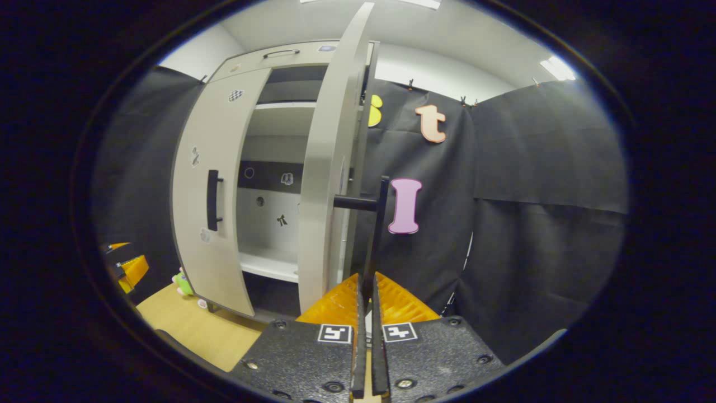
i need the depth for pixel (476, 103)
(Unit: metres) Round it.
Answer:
0.82 metres
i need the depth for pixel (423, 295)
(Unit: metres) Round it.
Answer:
0.97 metres
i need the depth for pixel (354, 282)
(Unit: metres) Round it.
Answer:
0.12 metres
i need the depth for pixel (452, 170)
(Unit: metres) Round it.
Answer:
0.90 metres
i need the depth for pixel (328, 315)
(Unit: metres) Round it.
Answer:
0.08 metres
